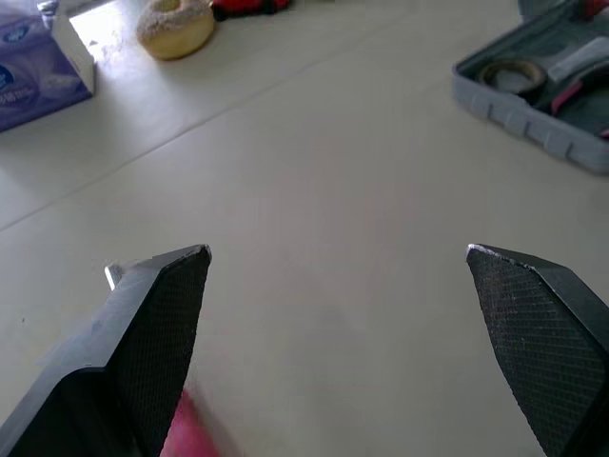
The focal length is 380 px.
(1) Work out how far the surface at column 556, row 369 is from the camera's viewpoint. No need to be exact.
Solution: Roughly 0.07 m.
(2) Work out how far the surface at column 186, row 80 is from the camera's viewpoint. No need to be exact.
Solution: Roughly 0.35 m.
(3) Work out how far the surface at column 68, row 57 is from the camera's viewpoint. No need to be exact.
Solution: Roughly 0.34 m.
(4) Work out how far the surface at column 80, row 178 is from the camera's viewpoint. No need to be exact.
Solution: Roughly 0.29 m.
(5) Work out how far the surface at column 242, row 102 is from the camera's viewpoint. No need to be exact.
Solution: Roughly 0.31 m.
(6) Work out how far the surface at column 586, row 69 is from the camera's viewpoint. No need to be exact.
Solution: Roughly 0.23 m.
